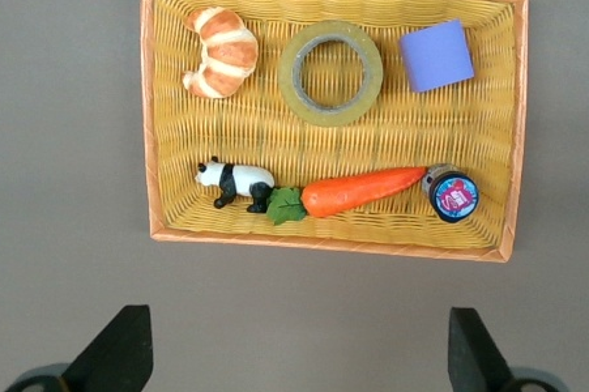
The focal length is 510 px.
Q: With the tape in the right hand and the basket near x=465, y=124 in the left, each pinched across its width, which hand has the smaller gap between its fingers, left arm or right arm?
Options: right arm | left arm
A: right arm
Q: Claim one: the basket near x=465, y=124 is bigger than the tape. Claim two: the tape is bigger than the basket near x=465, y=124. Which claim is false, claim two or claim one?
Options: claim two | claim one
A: claim two
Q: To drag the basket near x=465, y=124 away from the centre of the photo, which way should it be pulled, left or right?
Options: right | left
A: right
